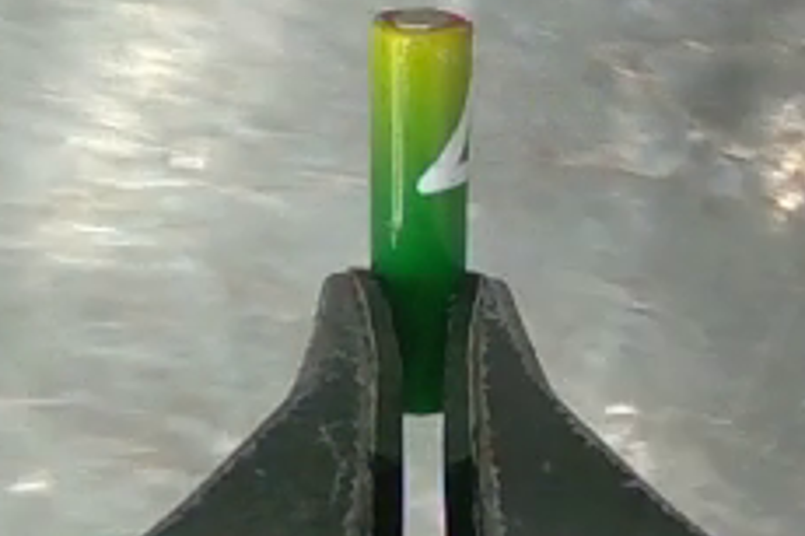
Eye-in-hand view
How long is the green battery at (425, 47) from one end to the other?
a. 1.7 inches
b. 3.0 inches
a. 1.7 inches
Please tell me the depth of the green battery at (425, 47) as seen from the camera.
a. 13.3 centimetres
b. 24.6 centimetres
a. 13.3 centimetres
